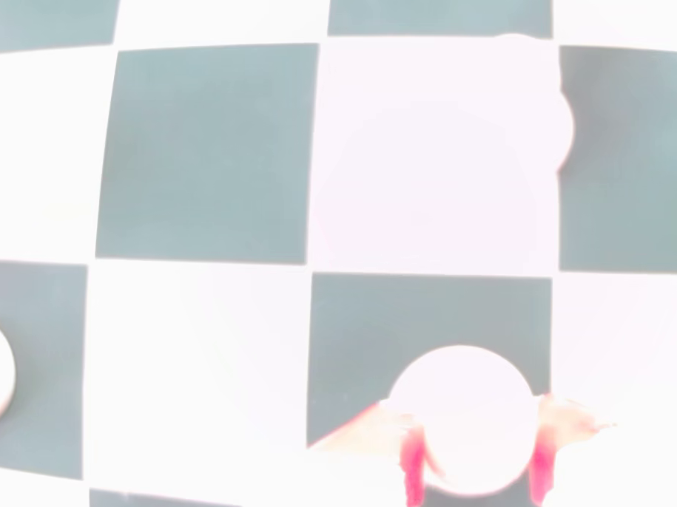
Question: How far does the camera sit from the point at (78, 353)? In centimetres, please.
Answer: 14.7 centimetres.

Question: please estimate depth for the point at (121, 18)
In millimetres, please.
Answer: 155 millimetres.

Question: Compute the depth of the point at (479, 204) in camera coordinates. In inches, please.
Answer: 5.5 inches.

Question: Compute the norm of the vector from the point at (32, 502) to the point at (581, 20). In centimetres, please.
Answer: 12.5 centimetres.

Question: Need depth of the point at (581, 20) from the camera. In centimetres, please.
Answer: 14.2 centimetres.

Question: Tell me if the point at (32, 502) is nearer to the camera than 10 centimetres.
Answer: No.

